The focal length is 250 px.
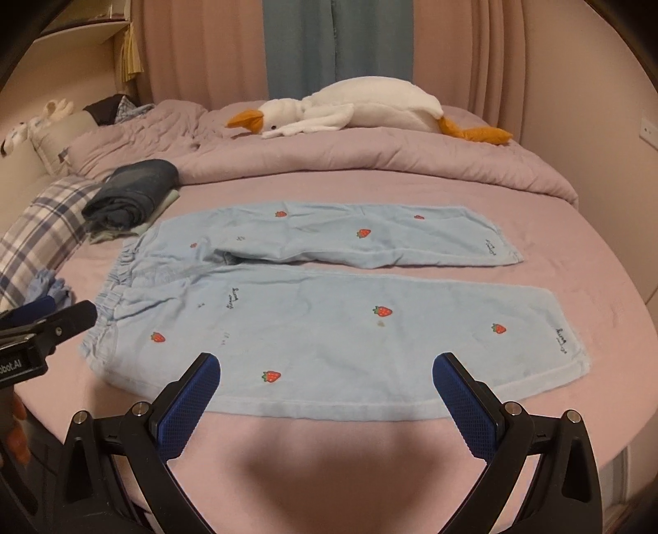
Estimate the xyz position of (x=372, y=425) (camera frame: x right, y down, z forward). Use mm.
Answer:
(39, 128, 194)

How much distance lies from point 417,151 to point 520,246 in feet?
1.11

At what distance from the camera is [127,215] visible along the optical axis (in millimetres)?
413

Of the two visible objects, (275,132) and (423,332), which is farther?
(275,132)

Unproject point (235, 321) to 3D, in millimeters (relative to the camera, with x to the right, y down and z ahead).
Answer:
(-108, 48, 278)

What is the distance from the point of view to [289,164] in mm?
561

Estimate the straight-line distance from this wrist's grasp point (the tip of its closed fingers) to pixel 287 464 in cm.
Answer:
13.1

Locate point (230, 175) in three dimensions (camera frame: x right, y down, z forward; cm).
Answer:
(-25.1, -26.9, 57.5)

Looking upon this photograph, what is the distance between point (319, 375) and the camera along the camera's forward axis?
23.0cm

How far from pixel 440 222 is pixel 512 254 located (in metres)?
0.14

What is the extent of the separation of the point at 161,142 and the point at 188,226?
0.73m

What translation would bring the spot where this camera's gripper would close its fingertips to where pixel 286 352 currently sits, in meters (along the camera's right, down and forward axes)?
(-0.044, 0.038, 0.120)

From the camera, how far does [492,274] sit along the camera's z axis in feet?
1.01

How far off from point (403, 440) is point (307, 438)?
0.08 meters

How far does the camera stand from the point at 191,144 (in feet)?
2.21

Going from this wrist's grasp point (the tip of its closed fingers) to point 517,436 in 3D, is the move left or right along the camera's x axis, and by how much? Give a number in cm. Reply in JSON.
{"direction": "right", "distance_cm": 5.4}

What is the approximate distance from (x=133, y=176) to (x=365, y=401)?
0.67m

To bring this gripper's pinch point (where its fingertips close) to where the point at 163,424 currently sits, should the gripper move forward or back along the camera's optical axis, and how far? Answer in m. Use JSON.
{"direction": "back", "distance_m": 0.073}

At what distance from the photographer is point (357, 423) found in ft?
0.64

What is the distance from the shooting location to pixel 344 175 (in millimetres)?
549

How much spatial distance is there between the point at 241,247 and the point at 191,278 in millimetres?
91

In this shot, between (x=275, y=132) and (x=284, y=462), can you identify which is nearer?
(x=284, y=462)

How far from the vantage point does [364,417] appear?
19.9cm

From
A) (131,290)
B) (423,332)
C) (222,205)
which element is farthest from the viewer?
(222,205)

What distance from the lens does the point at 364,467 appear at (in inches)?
6.55

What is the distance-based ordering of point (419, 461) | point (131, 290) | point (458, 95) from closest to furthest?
point (419, 461)
point (131, 290)
point (458, 95)

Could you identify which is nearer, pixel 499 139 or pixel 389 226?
pixel 389 226
